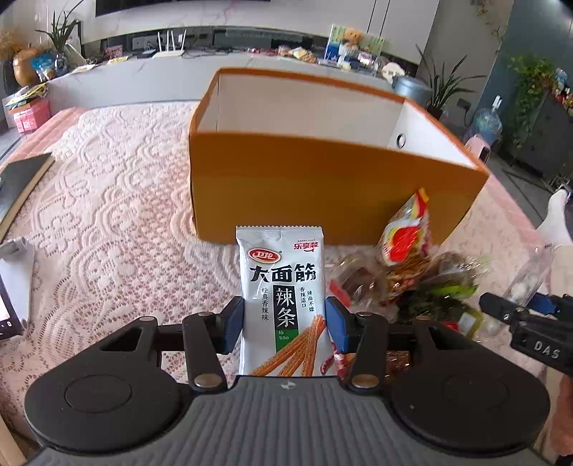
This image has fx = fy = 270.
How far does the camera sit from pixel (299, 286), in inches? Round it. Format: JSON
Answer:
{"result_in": 5}
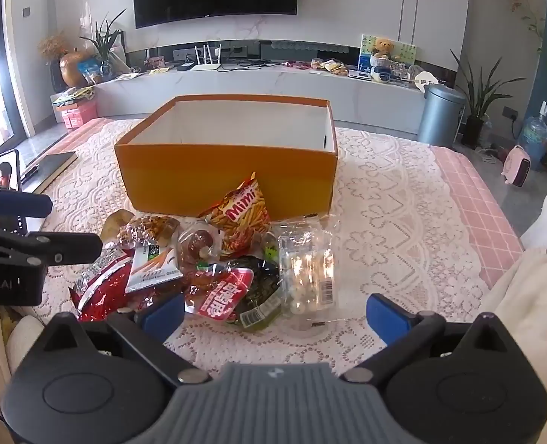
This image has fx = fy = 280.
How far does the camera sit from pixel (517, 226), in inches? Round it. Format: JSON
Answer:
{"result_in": 40}
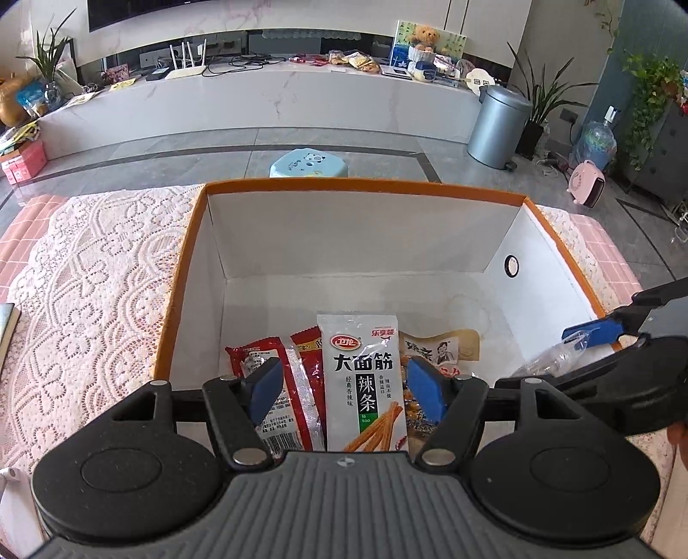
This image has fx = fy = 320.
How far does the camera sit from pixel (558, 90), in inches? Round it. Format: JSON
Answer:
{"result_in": 52}
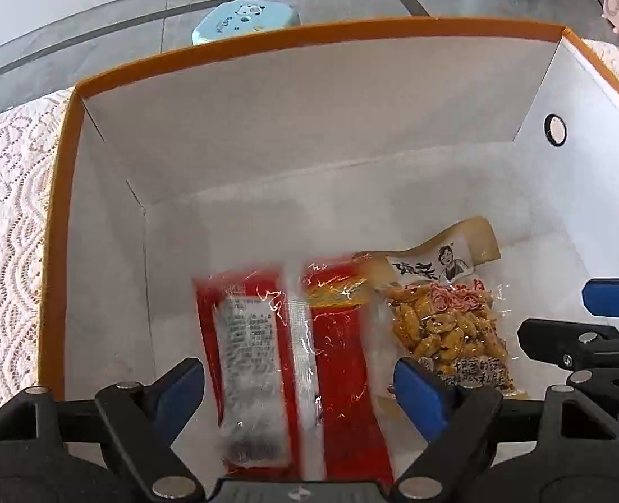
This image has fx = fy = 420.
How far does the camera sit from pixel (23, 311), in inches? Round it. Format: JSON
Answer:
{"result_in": 9}
